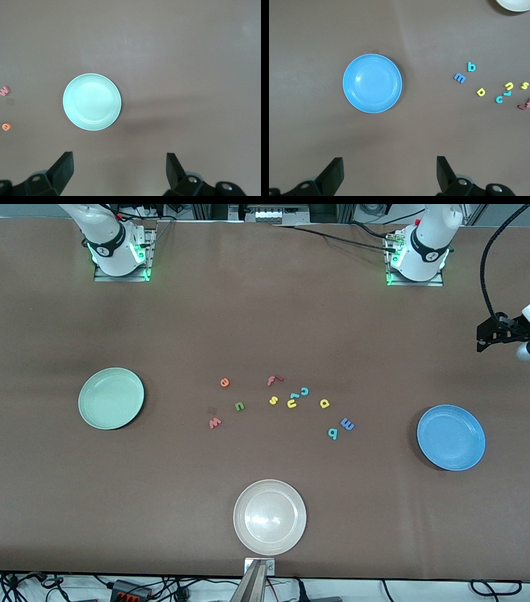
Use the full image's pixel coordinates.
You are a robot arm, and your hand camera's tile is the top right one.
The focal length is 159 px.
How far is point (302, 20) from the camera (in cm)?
52.0
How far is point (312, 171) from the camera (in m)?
0.60
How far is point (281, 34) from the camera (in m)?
0.53
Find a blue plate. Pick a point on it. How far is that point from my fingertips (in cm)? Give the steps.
Where the fingertips would meet: pixel (390, 159), depth ≈ 16.4 cm
Blue plate: pixel (372, 83), depth ≈ 54.4 cm
Forward = object depth - fingertip depth = 54.4 - 16.4 = 38.0 cm
Right of the fingertips ≈ -8.6 cm
Down from the fingertips ≈ -11.8 cm
Distance = √(forward² + right² + down²) = √(38.0² + (-8.6)² + (-11.8)²) = 40.7 cm
